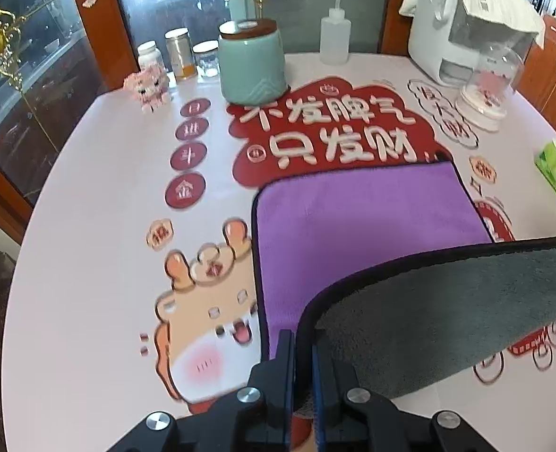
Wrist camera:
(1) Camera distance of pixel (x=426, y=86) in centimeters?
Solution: 51.0
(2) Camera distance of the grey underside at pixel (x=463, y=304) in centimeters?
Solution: 13.8
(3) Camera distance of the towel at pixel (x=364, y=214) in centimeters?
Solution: 31.8
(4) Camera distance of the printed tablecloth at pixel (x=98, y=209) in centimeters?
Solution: 35.9
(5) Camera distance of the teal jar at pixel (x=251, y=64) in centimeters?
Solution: 39.1
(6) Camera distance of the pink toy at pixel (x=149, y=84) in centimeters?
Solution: 44.9
